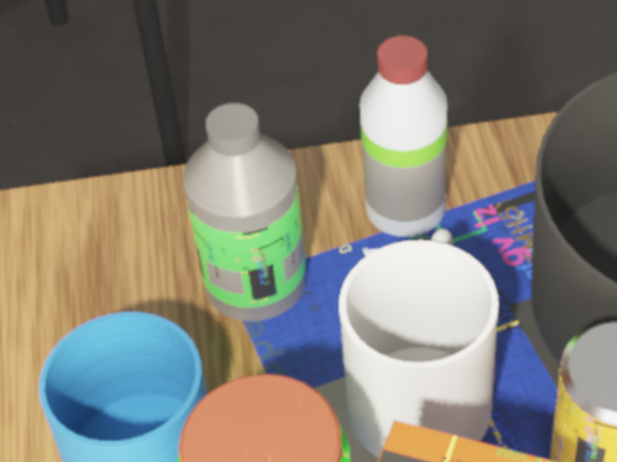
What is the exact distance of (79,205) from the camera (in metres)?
1.031

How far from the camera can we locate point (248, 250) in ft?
2.963

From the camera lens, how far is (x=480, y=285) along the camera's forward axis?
0.846m

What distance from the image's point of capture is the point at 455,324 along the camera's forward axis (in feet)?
2.955

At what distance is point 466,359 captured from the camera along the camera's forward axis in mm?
807

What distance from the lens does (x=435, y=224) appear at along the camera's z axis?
39.30 inches

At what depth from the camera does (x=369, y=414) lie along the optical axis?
857 millimetres

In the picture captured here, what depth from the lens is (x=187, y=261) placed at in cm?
99.4
